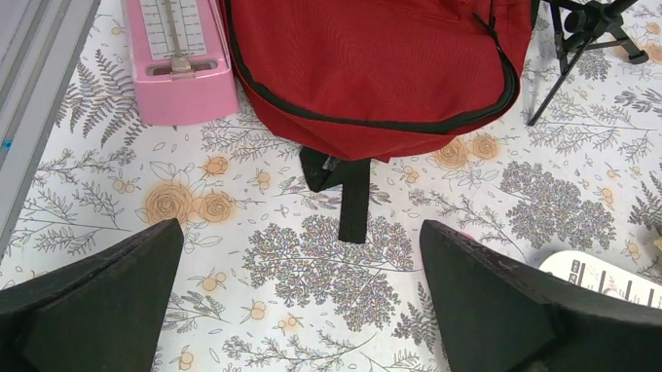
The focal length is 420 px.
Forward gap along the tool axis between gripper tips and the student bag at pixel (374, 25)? About 280 mm
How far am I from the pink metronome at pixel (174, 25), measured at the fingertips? About 217 mm
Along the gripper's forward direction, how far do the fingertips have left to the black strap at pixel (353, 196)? About 158 mm
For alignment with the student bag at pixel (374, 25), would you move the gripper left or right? Right
